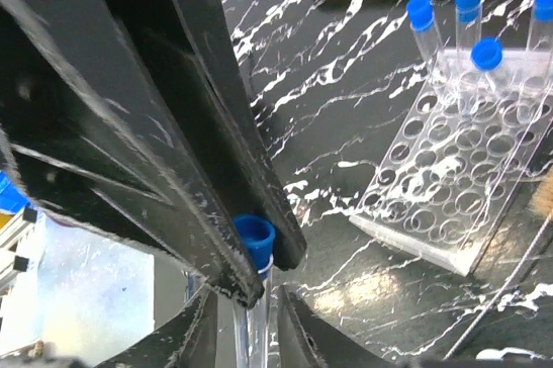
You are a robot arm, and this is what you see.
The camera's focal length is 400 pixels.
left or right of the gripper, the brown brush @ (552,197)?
Easy: right.

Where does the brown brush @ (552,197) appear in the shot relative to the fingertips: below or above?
In the shot, the brown brush @ (552,197) is above the fingertips.

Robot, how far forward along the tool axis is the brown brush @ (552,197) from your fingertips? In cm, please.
The brown brush @ (552,197): 7.5 centimetres.

